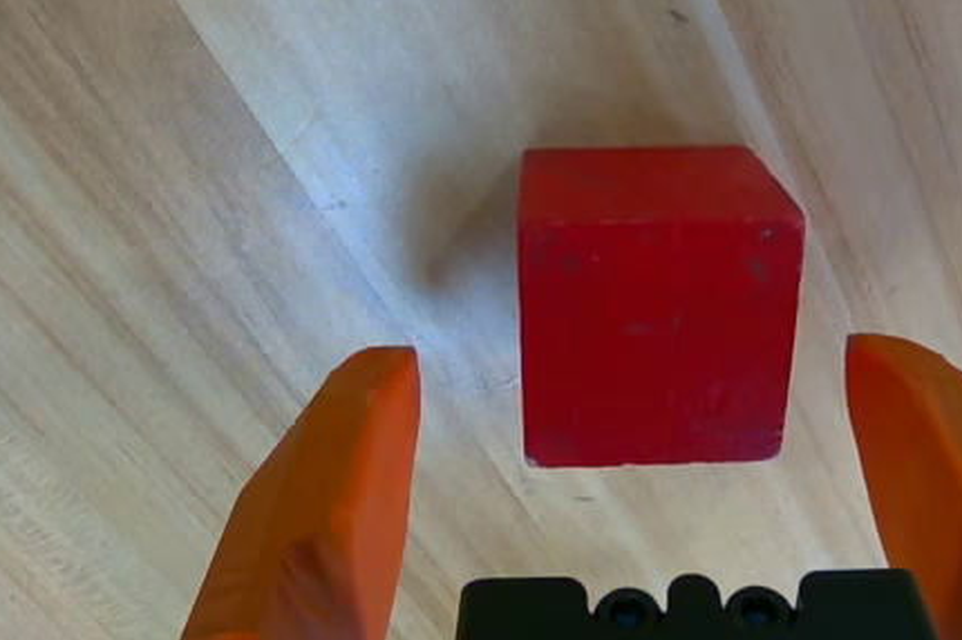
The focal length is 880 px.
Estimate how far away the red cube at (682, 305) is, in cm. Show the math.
Real span ~ 3.9 cm
Edges: (521, 308), (798, 303)
Span in the image = sqrt((798 - 521)**2 + (308 - 303)**2) = 277 px
Distance from the camera = focal length * real span / span in the image = 880 * 3.9 / 277 = 12.4 cm
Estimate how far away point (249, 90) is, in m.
0.148
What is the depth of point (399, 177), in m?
0.156
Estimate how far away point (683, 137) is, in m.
0.155
